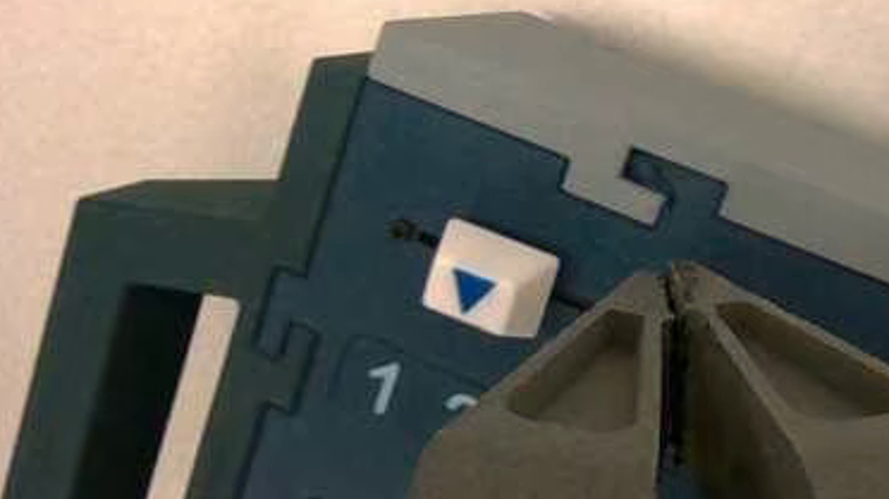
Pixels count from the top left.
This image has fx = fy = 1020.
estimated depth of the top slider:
15.8 cm
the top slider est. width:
1.9 cm
